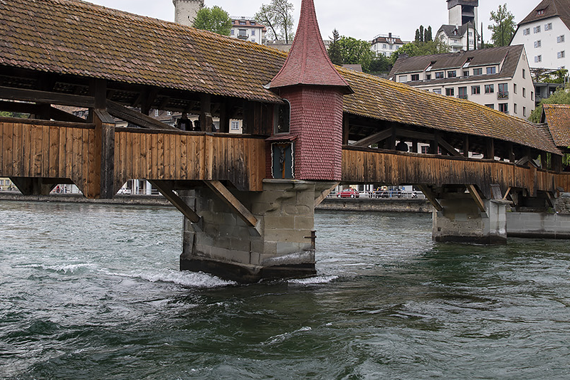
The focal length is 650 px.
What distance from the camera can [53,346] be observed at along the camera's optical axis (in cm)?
905

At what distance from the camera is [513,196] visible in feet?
98.8

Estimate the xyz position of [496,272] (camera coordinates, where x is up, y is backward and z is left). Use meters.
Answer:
(-2.10, -16.63, -5.40)

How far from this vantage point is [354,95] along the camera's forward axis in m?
15.7

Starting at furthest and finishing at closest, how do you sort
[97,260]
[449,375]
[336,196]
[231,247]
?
[336,196] → [97,260] → [231,247] → [449,375]

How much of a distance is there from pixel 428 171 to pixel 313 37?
22.2ft

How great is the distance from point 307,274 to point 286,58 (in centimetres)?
484

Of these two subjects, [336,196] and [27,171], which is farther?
[336,196]

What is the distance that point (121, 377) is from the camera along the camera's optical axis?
25.2 ft

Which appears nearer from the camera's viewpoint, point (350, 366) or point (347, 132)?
point (350, 366)

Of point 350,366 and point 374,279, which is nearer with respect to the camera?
point 350,366

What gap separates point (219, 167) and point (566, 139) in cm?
2221

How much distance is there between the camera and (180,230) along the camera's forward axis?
30258mm

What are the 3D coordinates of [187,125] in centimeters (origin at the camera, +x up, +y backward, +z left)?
(135, -1345, 204)

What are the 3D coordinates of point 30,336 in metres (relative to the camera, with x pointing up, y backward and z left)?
(-2.14, -9.63, 3.71)

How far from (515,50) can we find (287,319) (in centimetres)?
4627

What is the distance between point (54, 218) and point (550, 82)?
43.3 metres

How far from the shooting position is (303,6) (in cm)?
1437

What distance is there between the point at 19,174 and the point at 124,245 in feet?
47.7

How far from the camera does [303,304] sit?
459 inches

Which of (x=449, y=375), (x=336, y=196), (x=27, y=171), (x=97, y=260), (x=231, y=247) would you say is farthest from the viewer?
(x=336, y=196)

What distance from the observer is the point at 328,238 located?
26970 millimetres

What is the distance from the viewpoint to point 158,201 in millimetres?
51310
